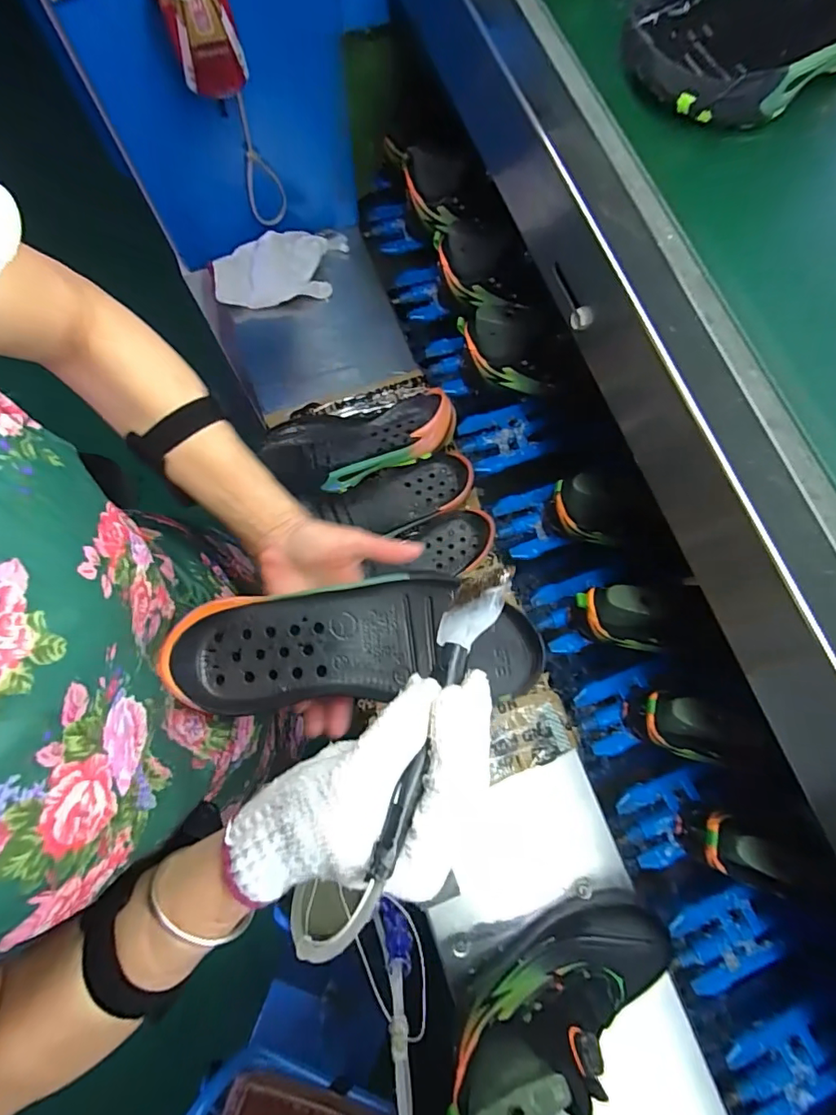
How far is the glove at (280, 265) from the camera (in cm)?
77.2
